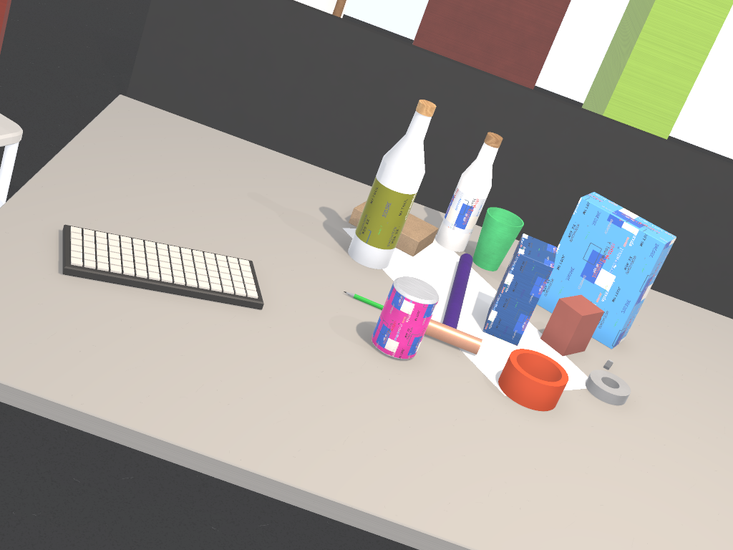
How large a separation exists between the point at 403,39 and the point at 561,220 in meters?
4.02

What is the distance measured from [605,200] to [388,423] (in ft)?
2.26

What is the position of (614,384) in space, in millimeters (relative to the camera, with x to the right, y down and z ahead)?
(410, 182, 1964)

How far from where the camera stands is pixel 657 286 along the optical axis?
2538 millimetres

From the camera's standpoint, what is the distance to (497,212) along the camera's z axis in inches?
87.93

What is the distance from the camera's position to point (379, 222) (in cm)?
202.8

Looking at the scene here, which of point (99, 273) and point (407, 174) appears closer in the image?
point (99, 273)

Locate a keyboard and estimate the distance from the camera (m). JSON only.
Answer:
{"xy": [159, 267], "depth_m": 1.789}

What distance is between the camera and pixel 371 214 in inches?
79.95

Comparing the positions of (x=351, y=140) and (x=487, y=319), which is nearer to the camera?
(x=487, y=319)

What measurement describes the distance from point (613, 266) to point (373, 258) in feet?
1.38

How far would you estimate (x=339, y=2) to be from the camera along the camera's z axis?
3599mm

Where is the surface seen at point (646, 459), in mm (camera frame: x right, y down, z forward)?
(426, 281, 1811)

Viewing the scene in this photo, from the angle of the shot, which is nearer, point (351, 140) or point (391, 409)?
point (391, 409)

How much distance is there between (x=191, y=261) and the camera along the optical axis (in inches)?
72.37

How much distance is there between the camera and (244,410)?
1566 mm

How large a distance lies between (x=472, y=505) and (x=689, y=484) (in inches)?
16.53

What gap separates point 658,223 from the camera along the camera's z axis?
2.48 meters
